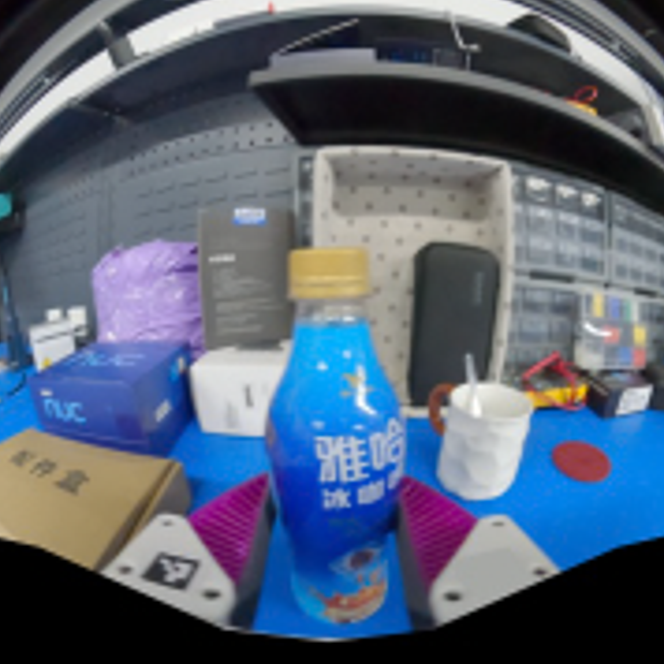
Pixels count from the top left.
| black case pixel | [456, 315] |
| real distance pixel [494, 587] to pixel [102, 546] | 0.208 m |
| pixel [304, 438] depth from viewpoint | 0.110 m |
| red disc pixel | [580, 460] |
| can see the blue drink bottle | Yep |
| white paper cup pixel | [483, 438] |
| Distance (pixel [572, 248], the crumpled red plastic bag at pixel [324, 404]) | Not in the image |
